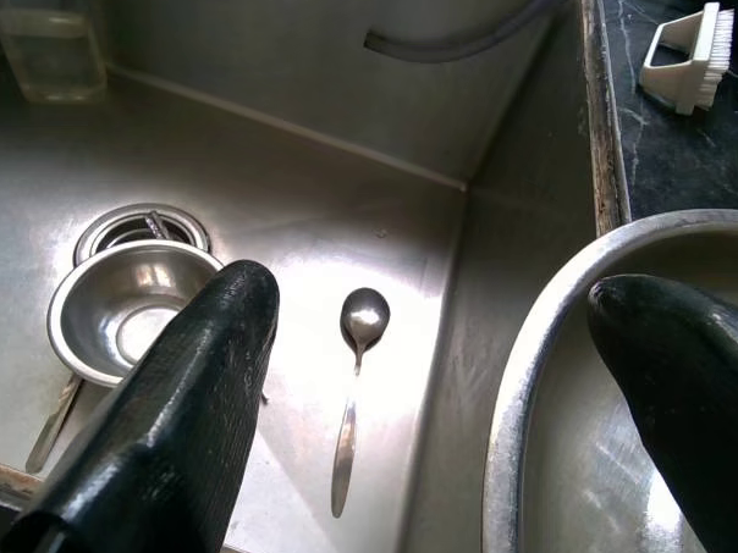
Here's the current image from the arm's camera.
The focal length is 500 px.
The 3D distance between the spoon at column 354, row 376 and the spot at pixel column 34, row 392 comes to 23.0 cm.
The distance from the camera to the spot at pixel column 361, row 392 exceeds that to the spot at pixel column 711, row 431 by 31.2 cm.
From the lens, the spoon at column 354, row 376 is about 39.0 cm away.
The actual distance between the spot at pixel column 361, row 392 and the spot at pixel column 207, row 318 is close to 32.0 cm.
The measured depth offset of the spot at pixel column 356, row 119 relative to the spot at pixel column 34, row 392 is 17.0 cm.
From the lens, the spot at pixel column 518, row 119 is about 37.9 cm away.
